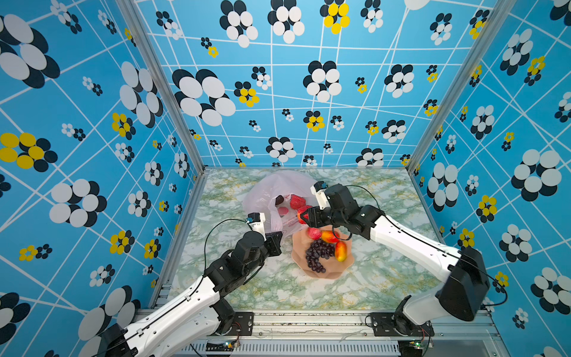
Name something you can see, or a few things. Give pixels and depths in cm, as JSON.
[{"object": "dark purple grape bunch", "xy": [316, 251], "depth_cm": 86.4}, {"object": "aluminium base rail", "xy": [305, 334], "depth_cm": 73.6}]
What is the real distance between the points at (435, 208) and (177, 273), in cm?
119.7
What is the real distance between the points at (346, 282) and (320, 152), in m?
0.66
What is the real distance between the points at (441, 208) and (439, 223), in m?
0.08
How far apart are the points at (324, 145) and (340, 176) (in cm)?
19.4
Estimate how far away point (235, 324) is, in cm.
74.9
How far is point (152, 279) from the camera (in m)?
0.87
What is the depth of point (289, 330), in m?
0.74
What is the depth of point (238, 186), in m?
1.15
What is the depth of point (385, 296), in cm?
81.3
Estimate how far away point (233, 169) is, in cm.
122.5
